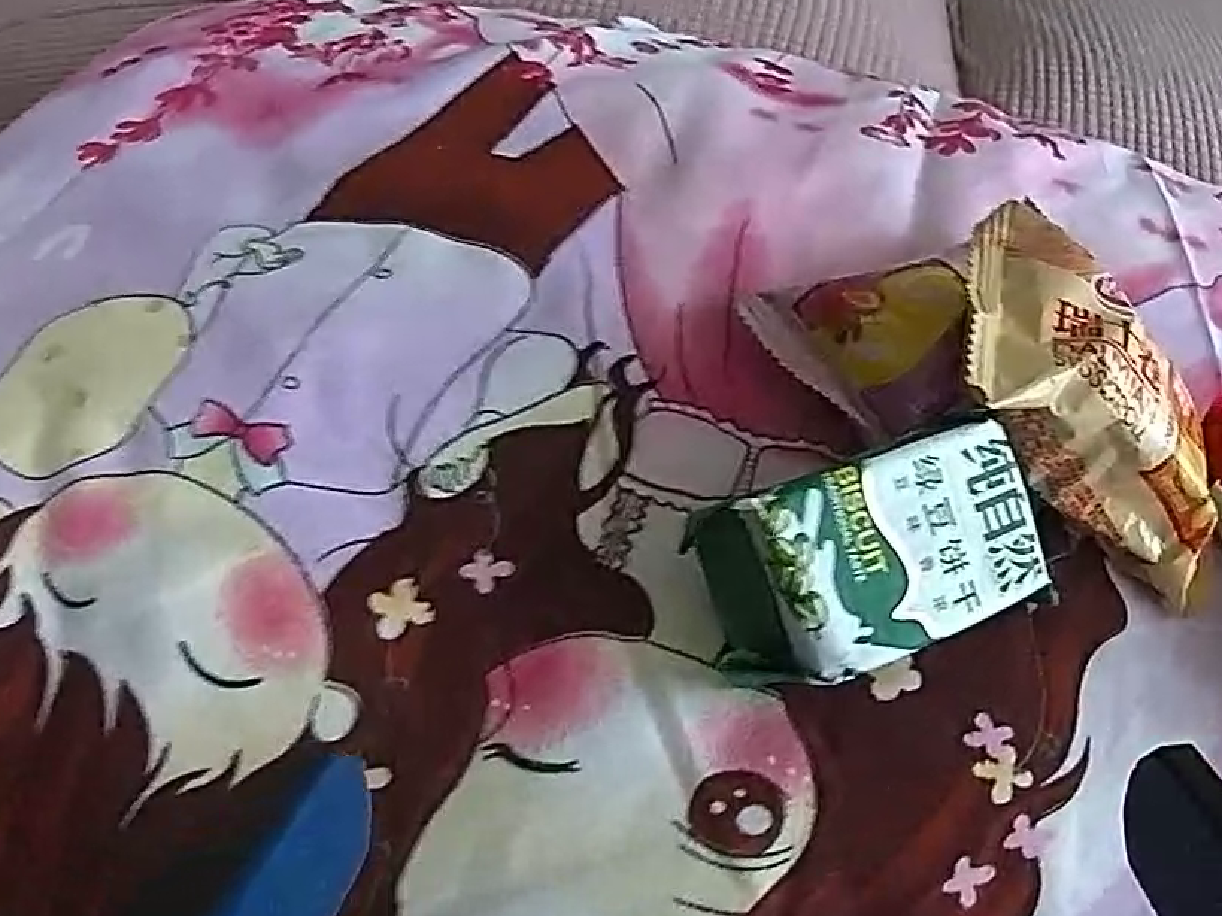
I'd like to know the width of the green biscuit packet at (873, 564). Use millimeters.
Approximately 40 mm.

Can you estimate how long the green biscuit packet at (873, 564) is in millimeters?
Approximately 71 mm.

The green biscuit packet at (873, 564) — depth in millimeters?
Approximately 175 mm.

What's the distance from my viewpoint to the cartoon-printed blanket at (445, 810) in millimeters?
Approximately 162 mm.

